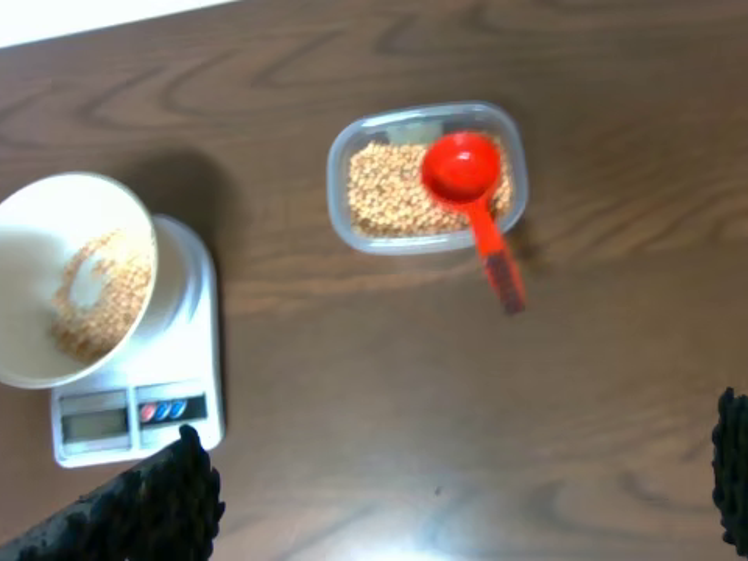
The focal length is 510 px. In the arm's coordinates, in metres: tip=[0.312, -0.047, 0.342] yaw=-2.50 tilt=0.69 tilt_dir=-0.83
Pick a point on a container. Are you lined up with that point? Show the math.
Container: at (413, 125)
Where the gripper would land, going straight down: (479, 421)
Gap right in the picture ~ -0.052 m
Gap up in the picture ~ 0.243 m
Picture right, in the arm's axes = (cos(yaw), sin(yaw)) = (cos(-2.50), sin(-2.50)) = (-0.801, -0.598)
Picture up, in the arm's axes = (-sin(yaw), cos(yaw)) = (0.598, -0.801)
Move = gap right * picture right + gap up * picture up = -0.052 * (-0.801, -0.598) + 0.243 * (0.598, -0.801) = (0.187, -0.164) m
Target = tip + move = (0.312, -0.047) + (0.187, -0.164) = (0.499, -0.211) m
Length of the move = sqrt(0.187**2 + (-0.164)**2) = 0.249 m
Lined up (within 0.02 m)? 0.249 >= 0.02, so no
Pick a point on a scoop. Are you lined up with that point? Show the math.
Scoop: at (462, 164)
Where the gripper would land, going straight down: (479, 421)
Gap right in the picture ~ -0.011 m
Gap up in the picture ~ 0.207 m
Picture right, in the arm's axes = (cos(yaw), sin(yaw)) = (cos(-2.50), sin(-2.50)) = (-0.801, -0.598)
Picture up, in the arm's axes = (-sin(yaw), cos(yaw)) = (0.598, -0.801)
Move = gap right * picture right + gap up * picture up = -0.011 * (-0.801, -0.598) + 0.207 * (0.598, -0.801) = (0.133, -0.159) m
Target = tip + move = (0.312, -0.047) + (0.133, -0.159) = (0.445, -0.206) m
Length of the move = sqrt(0.133**2 + (-0.159)**2) = 0.207 m
Lined up (within 0.02 m)? 0.207 >= 0.02, so no
